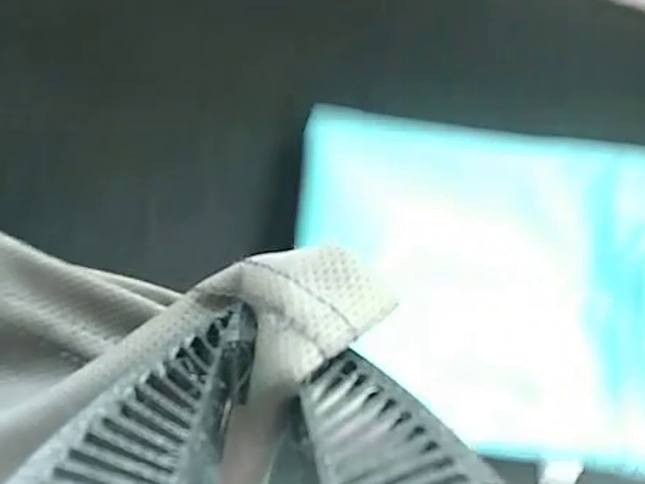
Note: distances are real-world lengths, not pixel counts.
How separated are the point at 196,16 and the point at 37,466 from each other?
1.051 ft

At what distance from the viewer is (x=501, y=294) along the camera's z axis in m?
0.30

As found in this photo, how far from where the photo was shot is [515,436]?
0.906ft

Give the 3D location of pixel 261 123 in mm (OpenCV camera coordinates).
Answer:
(-32, -62, 337)

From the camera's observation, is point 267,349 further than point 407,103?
No

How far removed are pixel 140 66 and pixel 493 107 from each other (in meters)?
0.20

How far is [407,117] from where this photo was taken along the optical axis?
0.36 meters

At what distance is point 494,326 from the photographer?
292mm

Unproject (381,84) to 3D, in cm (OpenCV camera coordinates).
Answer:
(3.3, -8.8, 36.4)

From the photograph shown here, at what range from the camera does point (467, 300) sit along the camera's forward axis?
0.29 meters

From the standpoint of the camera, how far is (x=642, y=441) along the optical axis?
0.28 meters

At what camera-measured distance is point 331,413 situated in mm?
77

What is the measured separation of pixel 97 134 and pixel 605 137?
0.948 feet

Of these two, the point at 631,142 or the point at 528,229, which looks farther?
the point at 631,142

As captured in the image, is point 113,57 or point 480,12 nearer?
point 113,57

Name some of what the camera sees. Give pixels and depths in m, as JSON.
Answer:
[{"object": "folded teal shirt", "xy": [494, 279], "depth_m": 0.299}]

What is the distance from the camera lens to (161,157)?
1.036 feet

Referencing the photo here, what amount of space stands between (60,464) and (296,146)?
281 millimetres
